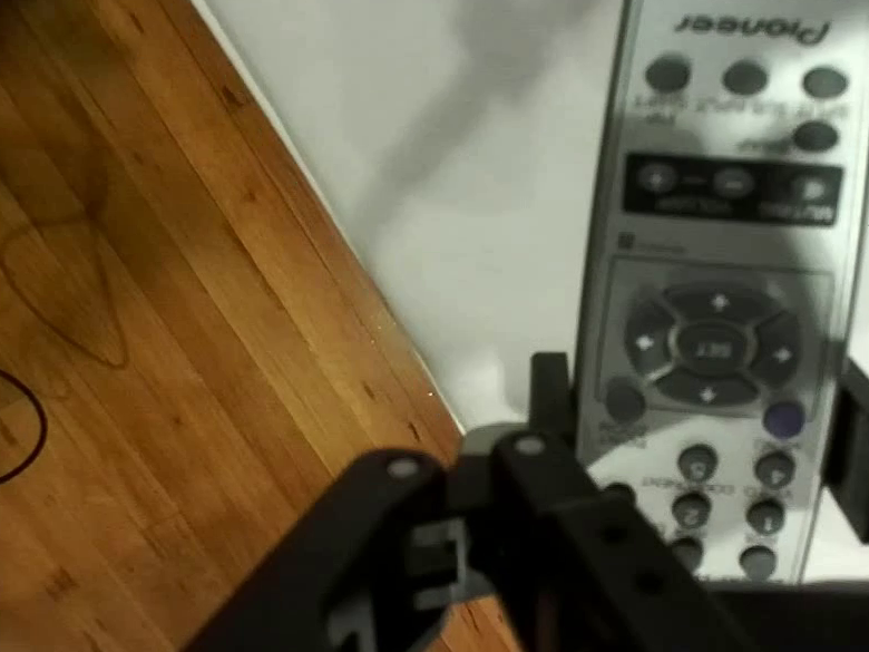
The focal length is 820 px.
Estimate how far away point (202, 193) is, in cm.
81.4
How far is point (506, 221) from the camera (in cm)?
26.0
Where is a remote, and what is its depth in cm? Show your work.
Pixel: (734, 161)
Edges: (592, 222), (857, 255)
Size in the image = √((857 - 592)² + (255 - 222)²) = 267 px
True size ≈ 4.6 cm
Distance = focal length × true size / size in the image = 820 × 4.6 / 267 = 14.1 cm
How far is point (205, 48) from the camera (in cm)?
76.7
